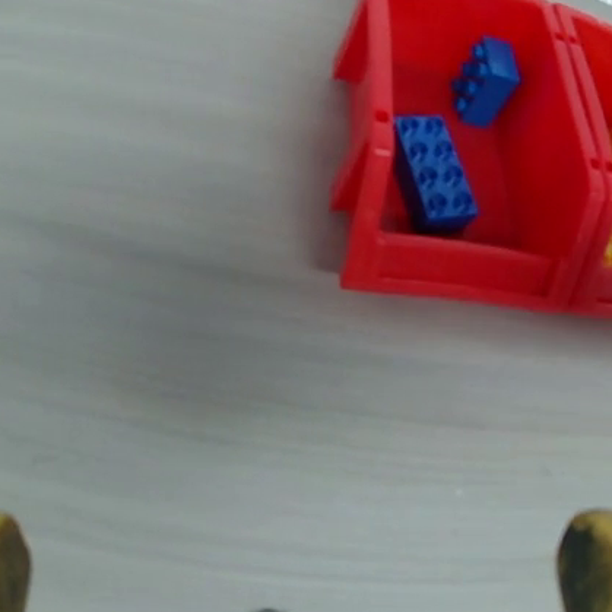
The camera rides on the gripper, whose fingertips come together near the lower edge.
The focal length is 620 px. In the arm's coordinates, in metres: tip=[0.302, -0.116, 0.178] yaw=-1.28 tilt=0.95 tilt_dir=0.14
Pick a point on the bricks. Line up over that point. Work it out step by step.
Bricks: at (434, 173)
Spot straight below the gripper: (197, 551)
Error right in the picture ≈ 0.112 m
Error up in the picture ≈ 0.187 m
Picture right, in the arm's axes = (cos(yaw), sin(yaw)) = (cos(-1.28), sin(-1.28)) = (0.287, -0.958)
Picture up, in the arm's axes = (-sin(yaw), cos(yaw)) = (0.958, 0.287)
Move = error right × picture right + error up × picture up = 0.112 × (0.287, -0.958) + 0.187 × (0.958, 0.287) = (0.211, -0.054) m
New position = tip + move = (0.302, -0.116) + (0.211, -0.054) = (0.513, -0.170) m
Distance to move = √(0.211² + (-0.054)²) = 0.218 m
Lined up before the move (within 0.02 m)? 0.218 ≥ 0.02, so no
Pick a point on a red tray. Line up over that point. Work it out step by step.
Red tray: at (457, 273)
Spot straight below the gripper: (197, 551)
Error right in the picture ≈ 0.111 m
Error up in the picture ≈ 0.122 m
Picture right, in the arm's axes = (cos(yaw), sin(yaw)) = (cos(-1.28), sin(-1.28)) = (0.287, -0.958)
Picture up, in the arm's axes = (-sin(yaw), cos(yaw)) = (0.958, 0.287)
Move = error right × picture right + error up × picture up = 0.111 × (0.287, -0.958) + 0.122 × (0.958, 0.287) = (0.149, -0.071) m
New position = tip + move = (0.302, -0.116) + (0.149, -0.071) = (0.451, -0.187) m
Distance to move = √(0.149² + (-0.071)²) = 0.165 m
Lined up before the move (within 0.02 m)? 0.165 ≥ 0.02, so no
